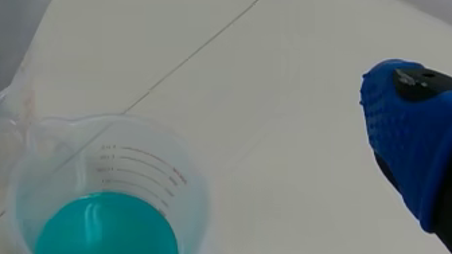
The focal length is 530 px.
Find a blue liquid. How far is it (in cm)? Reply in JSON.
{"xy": [109, 242], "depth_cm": 29.0}
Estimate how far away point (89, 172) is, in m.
0.294
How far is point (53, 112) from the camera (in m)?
0.385
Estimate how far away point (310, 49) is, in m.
0.477
